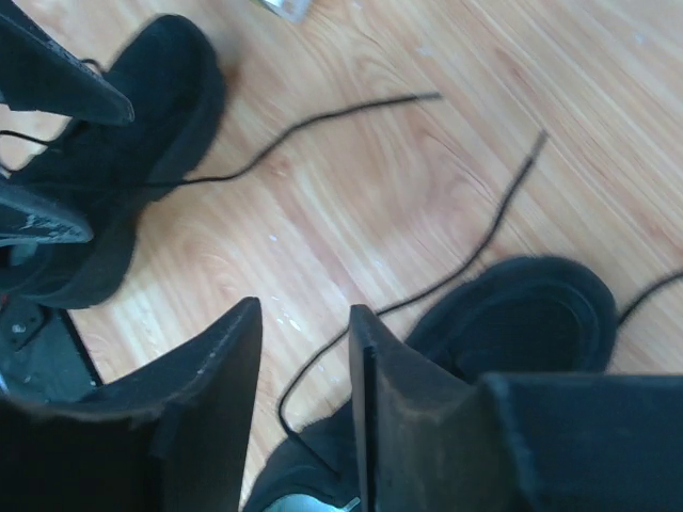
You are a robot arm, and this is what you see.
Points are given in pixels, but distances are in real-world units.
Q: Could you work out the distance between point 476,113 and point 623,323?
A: ~157 millimetres
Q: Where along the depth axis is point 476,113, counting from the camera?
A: ~305 millimetres
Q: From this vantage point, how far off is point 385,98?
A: ~328 millimetres
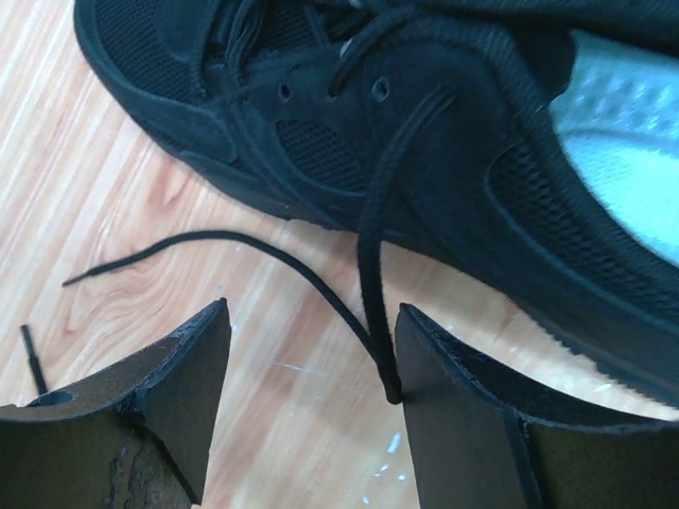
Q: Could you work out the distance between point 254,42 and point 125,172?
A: ~134 millimetres
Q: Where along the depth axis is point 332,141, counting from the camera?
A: ~111 millimetres
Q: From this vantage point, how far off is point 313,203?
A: ~132 millimetres
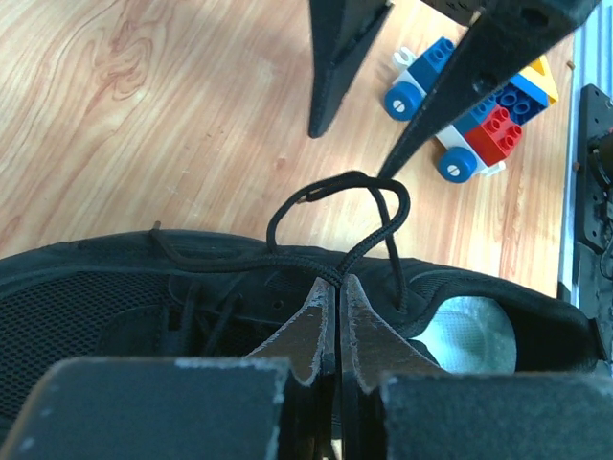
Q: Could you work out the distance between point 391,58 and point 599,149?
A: ~237 millimetres
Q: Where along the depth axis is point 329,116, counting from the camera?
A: ~193 millimetres
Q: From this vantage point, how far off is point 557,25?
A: ~102 millimetres
